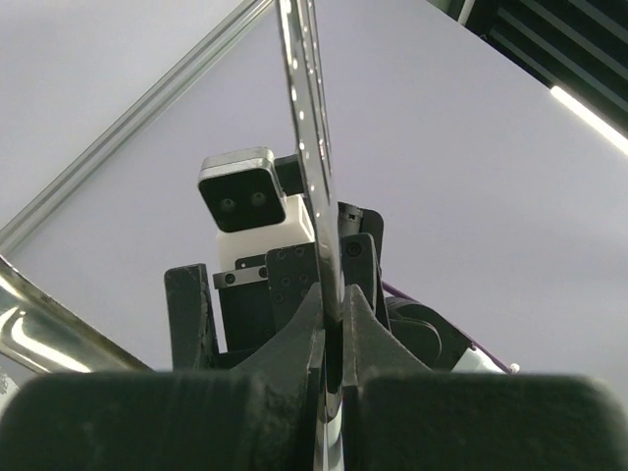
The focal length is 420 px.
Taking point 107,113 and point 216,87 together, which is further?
point 216,87

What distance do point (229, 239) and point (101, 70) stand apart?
534 mm

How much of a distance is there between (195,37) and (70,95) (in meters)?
0.227

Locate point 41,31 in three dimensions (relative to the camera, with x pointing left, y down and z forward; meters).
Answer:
(0.335, -0.252, 0.544)

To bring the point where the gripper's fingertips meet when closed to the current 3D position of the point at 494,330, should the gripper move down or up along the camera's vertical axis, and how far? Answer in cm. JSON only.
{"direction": "down", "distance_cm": 13.0}

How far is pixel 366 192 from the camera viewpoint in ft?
2.325

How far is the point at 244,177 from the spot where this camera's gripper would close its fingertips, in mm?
112

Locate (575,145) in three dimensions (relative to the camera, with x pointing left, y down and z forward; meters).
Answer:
(-0.445, -0.153, 0.683)

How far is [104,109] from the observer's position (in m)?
0.711

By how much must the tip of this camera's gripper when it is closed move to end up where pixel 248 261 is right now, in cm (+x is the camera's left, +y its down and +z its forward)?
(4.6, -0.5, 10.1)

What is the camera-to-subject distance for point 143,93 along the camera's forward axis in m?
0.749

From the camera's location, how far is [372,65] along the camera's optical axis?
74.9 cm

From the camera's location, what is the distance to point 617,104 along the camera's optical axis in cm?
207.4

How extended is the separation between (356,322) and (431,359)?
20.9 centimetres

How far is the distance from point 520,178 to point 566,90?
6.519 ft

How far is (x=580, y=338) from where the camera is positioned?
2.071 feet

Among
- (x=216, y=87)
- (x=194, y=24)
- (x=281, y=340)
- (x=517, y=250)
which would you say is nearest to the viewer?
(x=281, y=340)

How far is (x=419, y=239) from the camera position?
0.686 meters

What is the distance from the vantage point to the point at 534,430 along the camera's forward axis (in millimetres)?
29

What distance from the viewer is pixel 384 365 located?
0.259 feet

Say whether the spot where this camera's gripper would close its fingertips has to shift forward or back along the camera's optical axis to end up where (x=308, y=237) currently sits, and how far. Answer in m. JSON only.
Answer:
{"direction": "forward", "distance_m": 0.109}

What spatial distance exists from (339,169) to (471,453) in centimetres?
70.6

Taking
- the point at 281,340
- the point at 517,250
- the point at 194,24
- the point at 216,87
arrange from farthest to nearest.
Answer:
the point at 216,87, the point at 194,24, the point at 517,250, the point at 281,340

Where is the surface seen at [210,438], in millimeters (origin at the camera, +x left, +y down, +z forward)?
(7, 14, 30)

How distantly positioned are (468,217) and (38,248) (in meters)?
0.736

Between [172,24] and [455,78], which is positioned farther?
[455,78]

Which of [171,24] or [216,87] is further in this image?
[216,87]
